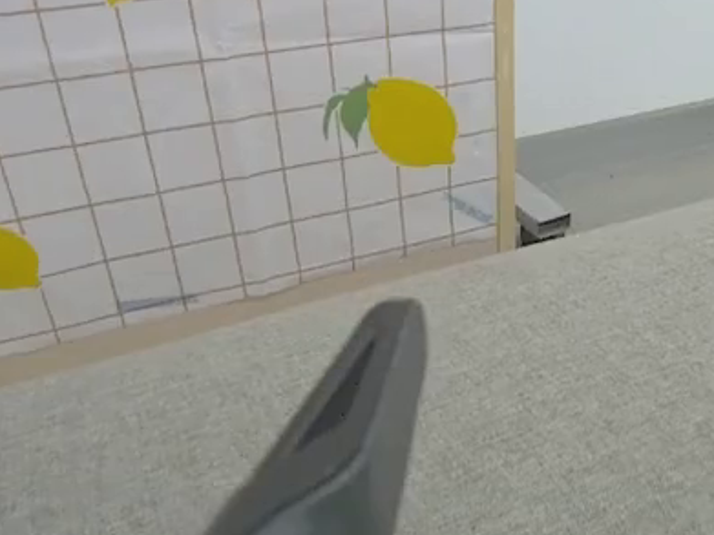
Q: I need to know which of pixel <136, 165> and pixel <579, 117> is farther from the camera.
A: Pixel <579, 117>.
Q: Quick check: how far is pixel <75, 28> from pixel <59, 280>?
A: 18.6 centimetres.
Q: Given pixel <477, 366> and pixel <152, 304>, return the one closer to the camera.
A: Pixel <477, 366>.
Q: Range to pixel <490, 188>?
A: 78.4 centimetres.
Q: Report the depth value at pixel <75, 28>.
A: 63.1 centimetres.
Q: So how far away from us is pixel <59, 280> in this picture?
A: 71.2 centimetres.
